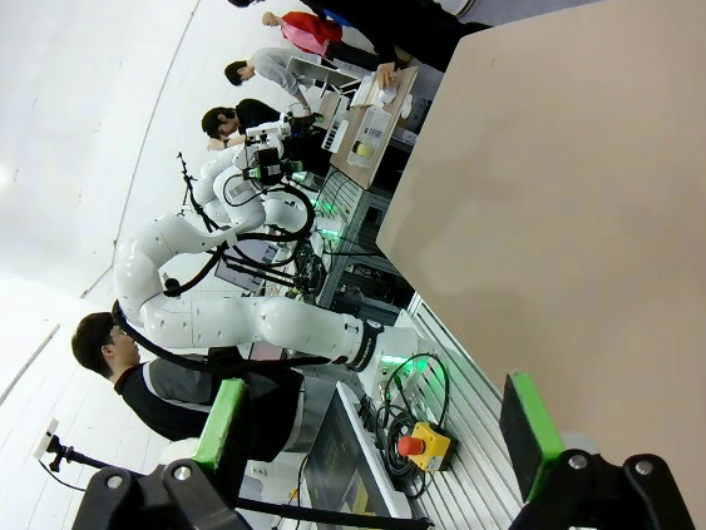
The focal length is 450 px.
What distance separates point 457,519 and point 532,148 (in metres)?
0.66

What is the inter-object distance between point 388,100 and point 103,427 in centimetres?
238.2

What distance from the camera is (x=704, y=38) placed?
36.0cm

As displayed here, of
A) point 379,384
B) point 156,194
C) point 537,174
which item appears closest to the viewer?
point 537,174

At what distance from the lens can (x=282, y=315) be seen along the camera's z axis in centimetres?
95.0

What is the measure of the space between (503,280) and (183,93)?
12.353 ft

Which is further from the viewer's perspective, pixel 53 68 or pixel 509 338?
pixel 53 68

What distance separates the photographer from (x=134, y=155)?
369.6 cm

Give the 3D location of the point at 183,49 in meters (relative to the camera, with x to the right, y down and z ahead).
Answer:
(-1.481, -1.872, 3.468)

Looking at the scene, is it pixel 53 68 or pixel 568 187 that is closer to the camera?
pixel 568 187

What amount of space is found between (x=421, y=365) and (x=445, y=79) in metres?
0.72

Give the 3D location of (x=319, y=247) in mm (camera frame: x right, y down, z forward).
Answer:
(-167, -87, 2240)

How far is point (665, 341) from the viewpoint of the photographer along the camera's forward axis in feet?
1.16

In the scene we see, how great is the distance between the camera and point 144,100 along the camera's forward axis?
3.54 m

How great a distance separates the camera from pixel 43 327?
114.85 inches

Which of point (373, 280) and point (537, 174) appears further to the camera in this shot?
point (373, 280)

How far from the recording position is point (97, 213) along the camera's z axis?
3.79 meters

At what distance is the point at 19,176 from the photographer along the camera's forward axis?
11.192 ft

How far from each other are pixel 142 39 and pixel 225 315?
138.76 inches

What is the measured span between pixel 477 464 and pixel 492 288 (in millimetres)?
333

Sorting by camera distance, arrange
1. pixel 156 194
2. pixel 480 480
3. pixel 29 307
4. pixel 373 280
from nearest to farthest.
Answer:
pixel 480 480, pixel 373 280, pixel 29 307, pixel 156 194

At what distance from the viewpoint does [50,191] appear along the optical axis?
356.3 centimetres

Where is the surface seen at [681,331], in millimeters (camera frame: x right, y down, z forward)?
(301, 62, 338)
